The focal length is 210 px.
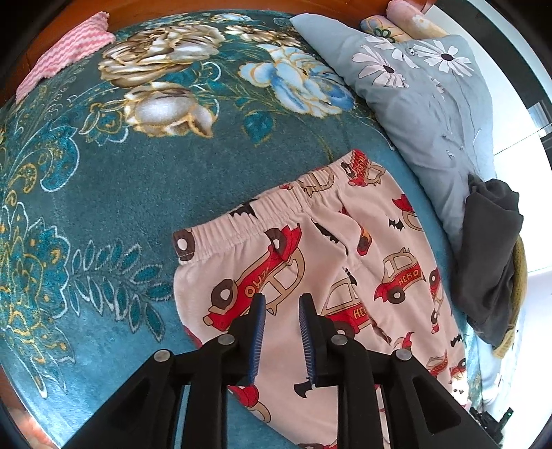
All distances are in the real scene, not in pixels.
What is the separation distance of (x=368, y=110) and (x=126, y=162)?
1.230 feet

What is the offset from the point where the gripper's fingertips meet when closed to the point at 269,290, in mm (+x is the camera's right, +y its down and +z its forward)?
(-7, 3, 32)

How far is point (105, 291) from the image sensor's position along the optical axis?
119 mm

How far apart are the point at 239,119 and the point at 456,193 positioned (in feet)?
1.142

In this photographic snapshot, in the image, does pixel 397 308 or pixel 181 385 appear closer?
pixel 181 385

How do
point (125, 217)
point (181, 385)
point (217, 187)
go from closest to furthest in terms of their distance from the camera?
point (181, 385), point (125, 217), point (217, 187)

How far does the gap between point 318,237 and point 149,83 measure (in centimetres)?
27.4

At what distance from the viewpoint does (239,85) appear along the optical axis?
21.5cm

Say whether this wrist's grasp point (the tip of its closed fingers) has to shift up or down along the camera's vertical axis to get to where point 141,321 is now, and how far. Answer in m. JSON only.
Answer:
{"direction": "down", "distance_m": 0.024}

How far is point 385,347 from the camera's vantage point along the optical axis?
18.0cm

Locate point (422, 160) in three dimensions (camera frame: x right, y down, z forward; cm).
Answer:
(23.0, -13.0, 26.3)

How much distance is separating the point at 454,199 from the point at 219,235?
1.168ft

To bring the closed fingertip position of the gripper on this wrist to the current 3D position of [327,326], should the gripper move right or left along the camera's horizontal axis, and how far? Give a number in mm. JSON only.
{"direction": "right", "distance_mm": 22}

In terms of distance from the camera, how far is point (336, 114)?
0.856 ft

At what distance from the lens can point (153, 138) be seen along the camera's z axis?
6.40 inches

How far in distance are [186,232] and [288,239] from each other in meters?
0.080

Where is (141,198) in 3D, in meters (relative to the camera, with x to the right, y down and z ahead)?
(-0.115, -0.037, 0.148)

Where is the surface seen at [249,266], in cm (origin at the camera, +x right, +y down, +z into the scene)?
(-2.2, 1.8, 15.8)

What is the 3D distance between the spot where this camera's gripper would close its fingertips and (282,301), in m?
0.036

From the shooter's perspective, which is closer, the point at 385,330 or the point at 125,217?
the point at 125,217

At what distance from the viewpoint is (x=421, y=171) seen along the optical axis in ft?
0.898

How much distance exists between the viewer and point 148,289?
13.5 centimetres

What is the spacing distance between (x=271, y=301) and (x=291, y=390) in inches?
3.08

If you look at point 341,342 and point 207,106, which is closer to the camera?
point 341,342

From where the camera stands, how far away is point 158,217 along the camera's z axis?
0.492ft

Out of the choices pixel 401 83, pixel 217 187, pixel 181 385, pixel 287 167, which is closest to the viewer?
pixel 181 385

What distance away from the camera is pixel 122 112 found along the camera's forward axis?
15.3cm
